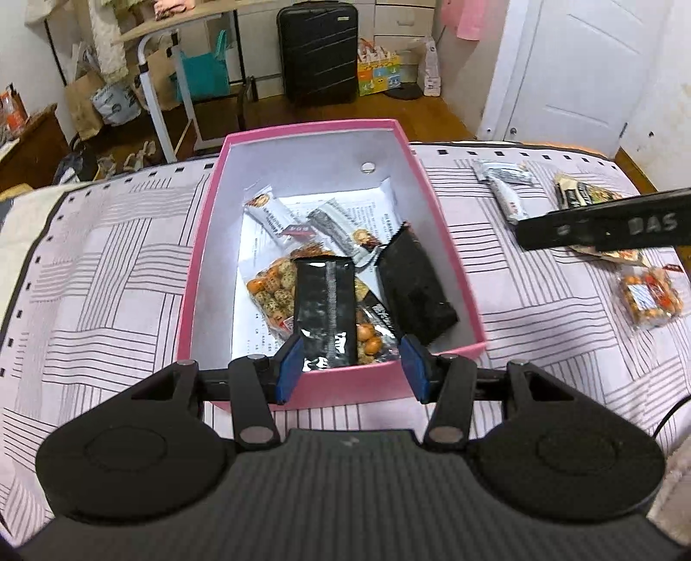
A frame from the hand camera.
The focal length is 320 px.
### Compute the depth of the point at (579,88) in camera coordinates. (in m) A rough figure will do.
about 1.04 m

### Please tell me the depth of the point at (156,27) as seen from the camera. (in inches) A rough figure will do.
about 21 in

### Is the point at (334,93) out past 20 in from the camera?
yes

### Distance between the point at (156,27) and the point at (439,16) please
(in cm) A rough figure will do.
about 136 cm

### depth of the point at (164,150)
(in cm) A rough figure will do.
about 84 cm

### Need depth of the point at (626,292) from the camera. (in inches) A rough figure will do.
about 12 in

